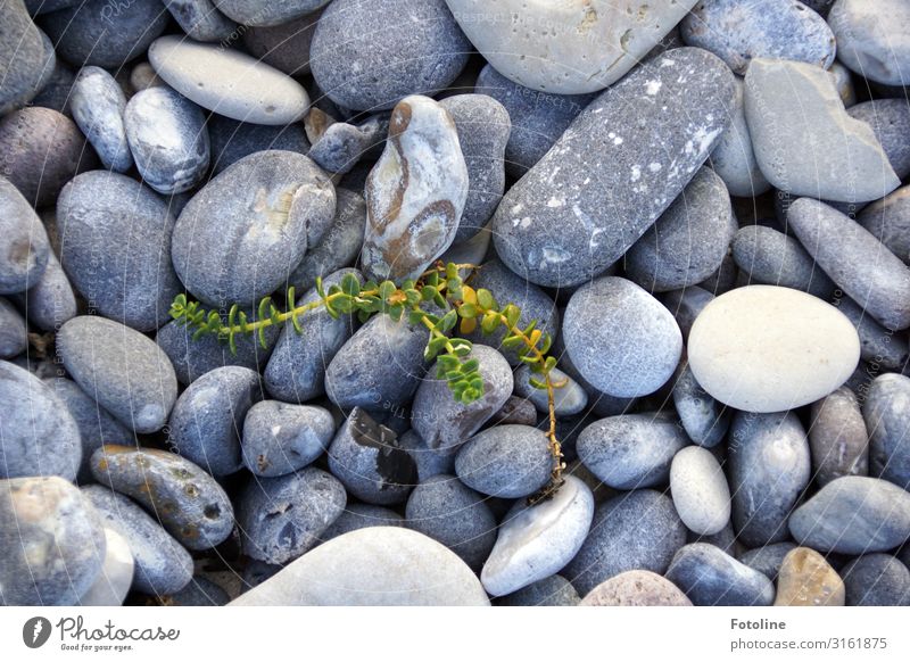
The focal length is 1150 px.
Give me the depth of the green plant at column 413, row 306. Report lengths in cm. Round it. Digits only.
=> 39
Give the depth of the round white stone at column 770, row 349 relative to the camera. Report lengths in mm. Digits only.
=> 397
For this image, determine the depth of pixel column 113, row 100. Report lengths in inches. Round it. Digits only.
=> 16
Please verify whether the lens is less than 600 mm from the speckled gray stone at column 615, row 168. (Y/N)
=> Y.
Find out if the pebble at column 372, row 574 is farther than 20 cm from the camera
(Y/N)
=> Y.
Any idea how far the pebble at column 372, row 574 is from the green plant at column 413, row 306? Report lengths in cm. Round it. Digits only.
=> 9
